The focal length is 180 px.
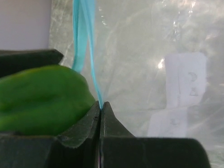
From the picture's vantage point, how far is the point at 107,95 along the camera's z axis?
49.6cm

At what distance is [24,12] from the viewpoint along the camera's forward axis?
633 millimetres

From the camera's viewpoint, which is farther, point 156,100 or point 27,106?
point 156,100

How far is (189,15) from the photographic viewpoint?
305 mm

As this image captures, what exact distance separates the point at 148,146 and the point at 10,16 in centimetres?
72.5

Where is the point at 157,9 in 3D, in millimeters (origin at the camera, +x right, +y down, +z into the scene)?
(88, -145, 347)

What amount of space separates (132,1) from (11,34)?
19.06 inches

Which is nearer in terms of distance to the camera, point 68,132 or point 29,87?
point 68,132

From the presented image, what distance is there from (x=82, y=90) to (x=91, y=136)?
72 mm

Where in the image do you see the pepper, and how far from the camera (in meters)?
[33,99], 0.121 meters

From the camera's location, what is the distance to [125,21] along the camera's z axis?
16.10 inches

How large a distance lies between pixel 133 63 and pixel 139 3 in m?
0.129

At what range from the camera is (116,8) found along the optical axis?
1.389 ft

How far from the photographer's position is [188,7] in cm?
30.5

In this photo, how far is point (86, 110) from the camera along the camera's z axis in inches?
5.34

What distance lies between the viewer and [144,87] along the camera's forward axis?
0.396m

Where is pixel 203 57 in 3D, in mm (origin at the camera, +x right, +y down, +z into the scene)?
(153, -45, 300)

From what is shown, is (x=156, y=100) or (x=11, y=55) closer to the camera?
(x=11, y=55)
